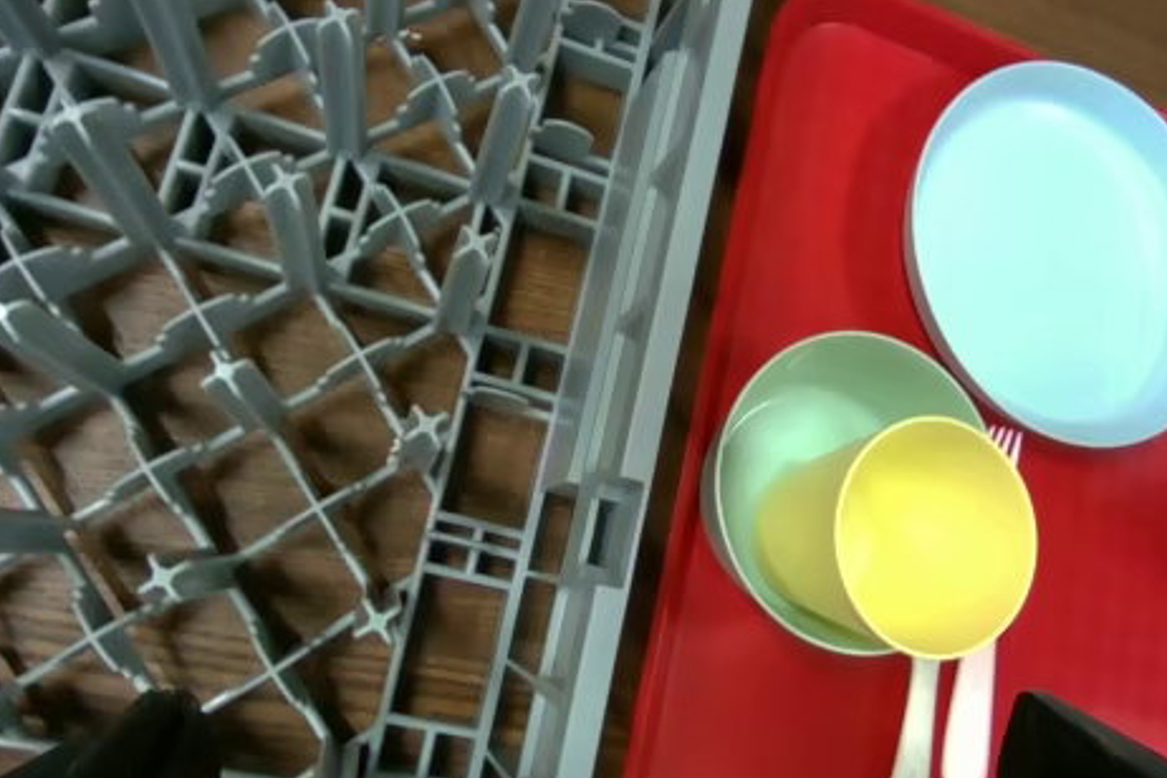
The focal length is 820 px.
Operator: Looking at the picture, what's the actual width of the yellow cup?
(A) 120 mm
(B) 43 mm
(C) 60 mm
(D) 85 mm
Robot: (D)
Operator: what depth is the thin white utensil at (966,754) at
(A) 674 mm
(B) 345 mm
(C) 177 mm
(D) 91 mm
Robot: (B)
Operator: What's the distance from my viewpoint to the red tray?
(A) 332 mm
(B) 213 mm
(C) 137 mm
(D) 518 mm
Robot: (A)
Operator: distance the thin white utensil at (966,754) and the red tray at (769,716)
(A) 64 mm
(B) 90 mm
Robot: (B)
